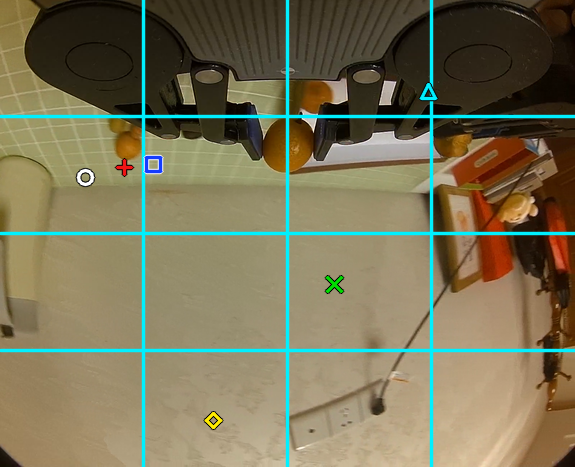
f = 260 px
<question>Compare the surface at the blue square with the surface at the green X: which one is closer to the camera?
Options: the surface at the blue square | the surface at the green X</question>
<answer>the surface at the blue square</answer>
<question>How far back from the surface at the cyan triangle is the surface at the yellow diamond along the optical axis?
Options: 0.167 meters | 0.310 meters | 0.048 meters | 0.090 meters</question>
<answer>0.310 meters</answer>
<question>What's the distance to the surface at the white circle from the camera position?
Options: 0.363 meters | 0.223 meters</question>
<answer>0.363 meters</answer>
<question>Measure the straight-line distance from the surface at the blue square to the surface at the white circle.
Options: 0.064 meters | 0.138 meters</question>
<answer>0.138 meters</answer>
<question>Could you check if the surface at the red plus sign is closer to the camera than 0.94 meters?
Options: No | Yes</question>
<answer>Yes</answer>
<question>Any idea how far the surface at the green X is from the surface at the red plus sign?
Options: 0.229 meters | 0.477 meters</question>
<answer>0.477 meters</answer>
